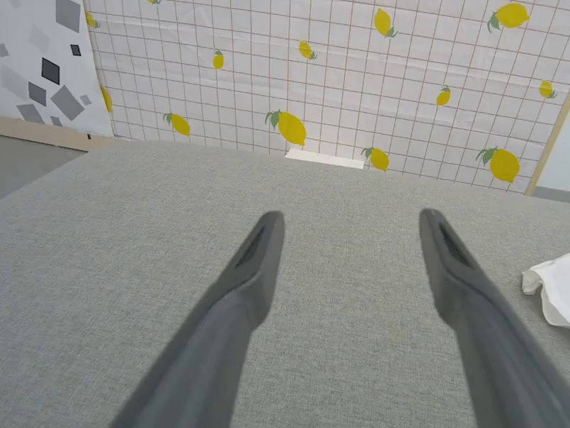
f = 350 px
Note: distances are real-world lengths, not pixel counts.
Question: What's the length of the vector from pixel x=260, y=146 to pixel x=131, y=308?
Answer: 80.6cm.

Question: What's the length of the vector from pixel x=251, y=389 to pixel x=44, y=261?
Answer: 20.3cm.

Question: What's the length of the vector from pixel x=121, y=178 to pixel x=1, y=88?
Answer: 111.4cm.

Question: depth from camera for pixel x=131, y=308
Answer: 25.7cm.

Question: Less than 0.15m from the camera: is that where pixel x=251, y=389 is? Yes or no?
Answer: No.

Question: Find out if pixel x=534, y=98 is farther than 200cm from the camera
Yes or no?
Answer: No.

